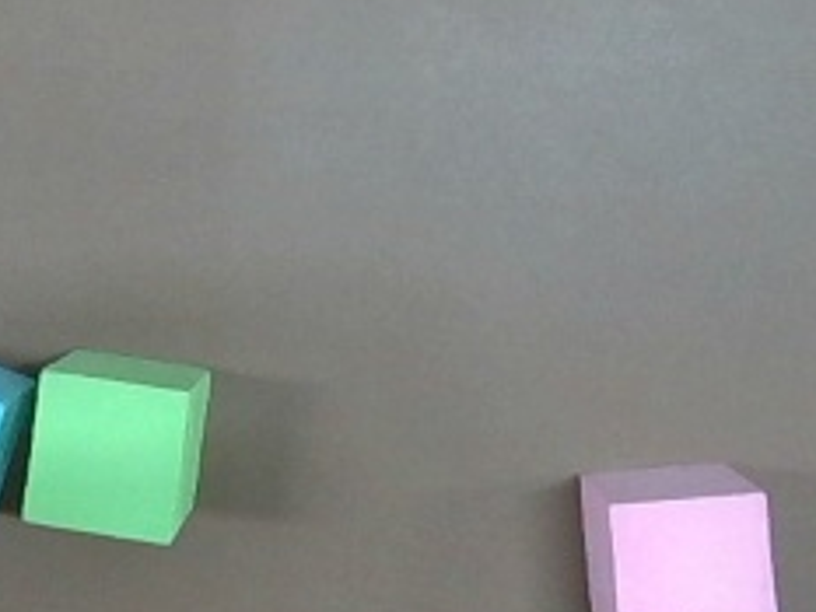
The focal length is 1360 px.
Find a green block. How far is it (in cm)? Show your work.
Location: (113, 417)
Endpoints: (34, 433), (197, 458)
Apparent size = √((197 - 34)² + (458 - 433)²) = 165 px
True size ≈ 6.4 cm
Distance = focal length · true size / apparent size = 1360 · 6.4 / 165 = 52.8 cm
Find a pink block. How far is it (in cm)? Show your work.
Location: (674, 536)
Endpoints: (591, 569), (769, 551)
Apparent size = √((769 - 591)² + (569 - 551)²) = 179 px
True size ≈ 6.9 cm
Distance = focal length · true size / apparent size = 1360 · 6.9 / 179 = 52.4 cm
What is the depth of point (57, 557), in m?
0.586
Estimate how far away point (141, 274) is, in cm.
58.7
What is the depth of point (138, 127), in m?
0.587
